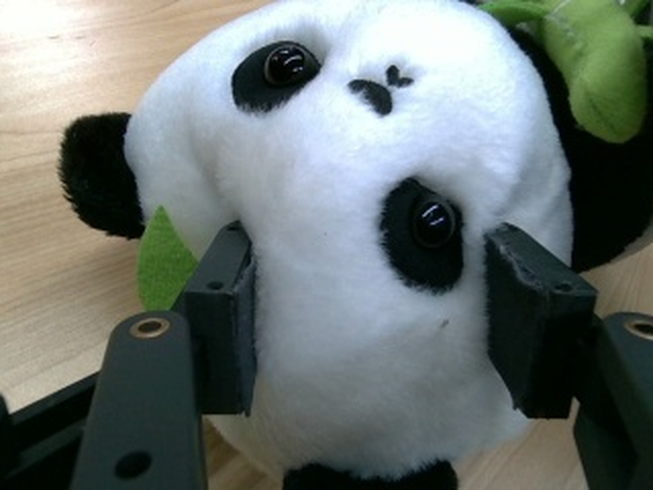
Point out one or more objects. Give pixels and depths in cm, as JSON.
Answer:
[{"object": "green felt leaf", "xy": [166, 258], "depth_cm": 10.9}]

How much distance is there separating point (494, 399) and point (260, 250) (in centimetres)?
5.8

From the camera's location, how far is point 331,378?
0.094 metres

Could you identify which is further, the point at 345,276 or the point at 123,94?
the point at 123,94

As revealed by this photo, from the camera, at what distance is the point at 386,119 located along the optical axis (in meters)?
0.095

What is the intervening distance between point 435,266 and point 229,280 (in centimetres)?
4.3

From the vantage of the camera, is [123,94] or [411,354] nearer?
[411,354]

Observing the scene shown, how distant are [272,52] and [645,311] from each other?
0.233 m

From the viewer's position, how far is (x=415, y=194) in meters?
0.095

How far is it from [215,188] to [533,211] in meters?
0.068

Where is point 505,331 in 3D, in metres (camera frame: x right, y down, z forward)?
(0.034, 0.016, 0.084)

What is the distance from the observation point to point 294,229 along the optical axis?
92mm

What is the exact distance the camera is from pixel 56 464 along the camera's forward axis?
6.1cm

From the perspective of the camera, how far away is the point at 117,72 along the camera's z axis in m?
0.200

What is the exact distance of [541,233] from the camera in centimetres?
9.7

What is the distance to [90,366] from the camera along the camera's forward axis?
13.5 cm

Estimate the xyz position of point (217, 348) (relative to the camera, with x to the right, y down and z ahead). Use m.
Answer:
(-0.018, 0.017, 0.074)
